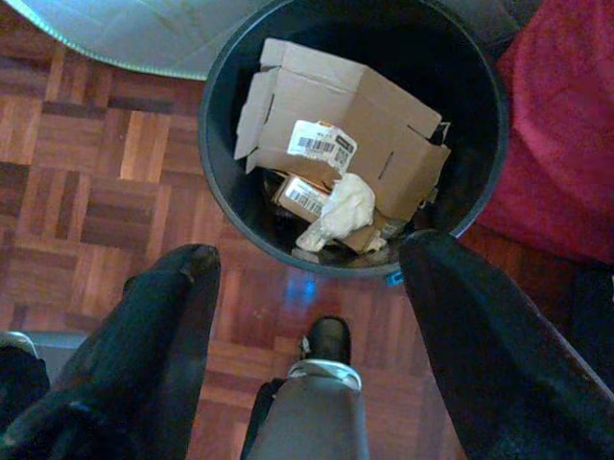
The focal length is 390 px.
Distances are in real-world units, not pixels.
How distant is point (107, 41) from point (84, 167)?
232 millimetres

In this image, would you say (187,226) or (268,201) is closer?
(268,201)

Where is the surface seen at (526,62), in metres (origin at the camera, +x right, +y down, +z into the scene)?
(0.193, -0.146, 0.333)

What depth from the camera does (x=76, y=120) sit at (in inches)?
28.11

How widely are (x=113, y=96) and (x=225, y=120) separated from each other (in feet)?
1.36

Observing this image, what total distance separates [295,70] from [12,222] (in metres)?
0.61

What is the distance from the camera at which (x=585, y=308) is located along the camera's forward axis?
569mm

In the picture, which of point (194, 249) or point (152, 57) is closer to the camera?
point (194, 249)

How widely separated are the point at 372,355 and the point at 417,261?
592 mm

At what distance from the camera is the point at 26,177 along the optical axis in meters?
0.71

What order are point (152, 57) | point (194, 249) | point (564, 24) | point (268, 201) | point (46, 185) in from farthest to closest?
point (46, 185)
point (152, 57)
point (268, 201)
point (564, 24)
point (194, 249)

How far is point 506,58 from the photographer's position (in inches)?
14.58

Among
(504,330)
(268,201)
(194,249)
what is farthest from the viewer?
(268,201)

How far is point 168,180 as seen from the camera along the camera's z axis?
0.69m

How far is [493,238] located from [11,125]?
0.90 m

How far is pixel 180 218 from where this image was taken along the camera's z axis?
685mm

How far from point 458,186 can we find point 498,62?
0.13 metres

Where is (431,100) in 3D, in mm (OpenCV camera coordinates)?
(150, -153, 454)

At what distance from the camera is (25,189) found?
2.336 feet

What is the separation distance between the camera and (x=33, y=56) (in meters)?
0.73

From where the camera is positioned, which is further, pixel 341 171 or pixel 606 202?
pixel 341 171

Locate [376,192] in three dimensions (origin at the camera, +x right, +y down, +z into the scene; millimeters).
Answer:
(88, -45, 477)

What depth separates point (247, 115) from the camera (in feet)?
1.41
